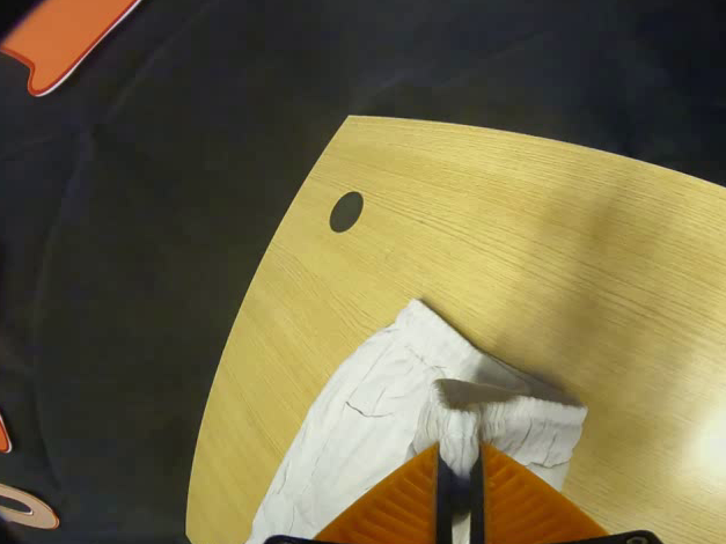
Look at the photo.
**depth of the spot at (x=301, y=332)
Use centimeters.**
42.5 centimeters

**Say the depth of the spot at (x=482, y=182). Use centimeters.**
31.2 centimeters

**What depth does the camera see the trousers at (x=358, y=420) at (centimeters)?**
31.4 centimeters

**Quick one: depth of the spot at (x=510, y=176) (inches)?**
11.5 inches

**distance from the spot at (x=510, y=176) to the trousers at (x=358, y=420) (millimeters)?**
283 millimeters

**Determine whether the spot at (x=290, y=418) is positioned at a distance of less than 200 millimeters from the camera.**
No

